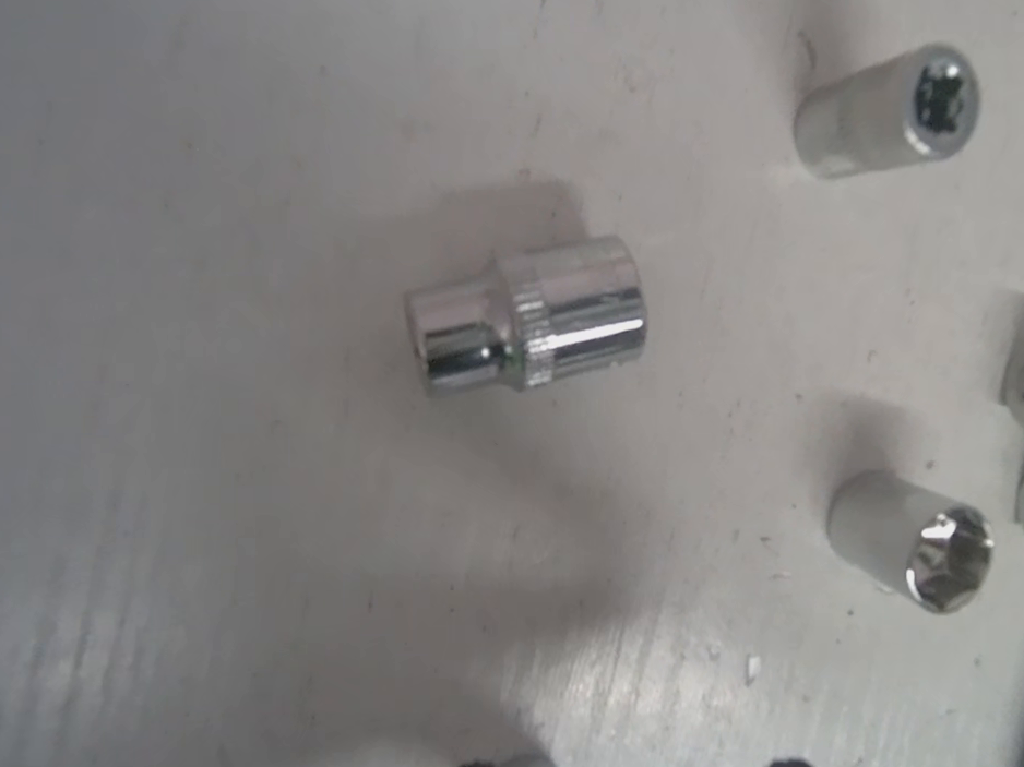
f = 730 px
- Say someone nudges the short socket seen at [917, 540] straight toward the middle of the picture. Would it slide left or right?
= left
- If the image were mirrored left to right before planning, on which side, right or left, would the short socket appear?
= left
